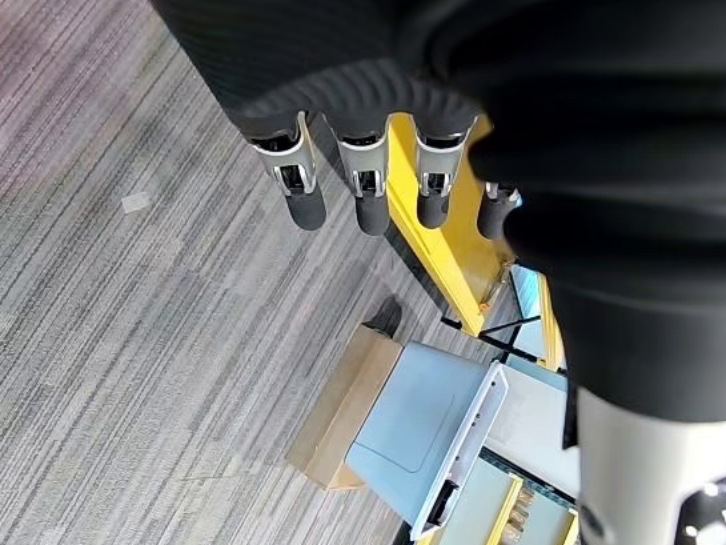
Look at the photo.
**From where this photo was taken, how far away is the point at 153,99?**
In this image, the depth of the point at 153,99 is roughly 22.1 inches.

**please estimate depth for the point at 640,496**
The point at 640,496 lies at roughly 2.3 inches from the camera.

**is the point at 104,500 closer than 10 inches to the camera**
no

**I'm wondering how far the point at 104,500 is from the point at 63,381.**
The vector from the point at 63,381 to the point at 104,500 has a length of 9.0 inches.

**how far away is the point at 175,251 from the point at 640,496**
The distance of the point at 640,496 from the point at 175,251 is about 26.2 inches.

